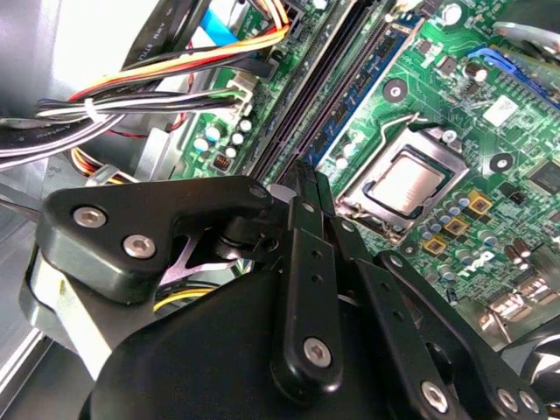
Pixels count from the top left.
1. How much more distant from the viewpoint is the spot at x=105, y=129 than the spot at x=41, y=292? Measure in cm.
7 cm behind.
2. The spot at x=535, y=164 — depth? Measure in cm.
That's 19 cm.
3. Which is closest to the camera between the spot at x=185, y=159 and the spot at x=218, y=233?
The closer one is the spot at x=218, y=233.
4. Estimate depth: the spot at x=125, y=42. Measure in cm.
The spot at x=125, y=42 sits about 18 cm away.
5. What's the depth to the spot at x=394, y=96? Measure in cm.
Estimated at 17 cm.
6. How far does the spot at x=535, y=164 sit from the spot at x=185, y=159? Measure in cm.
The distance is about 20 cm.
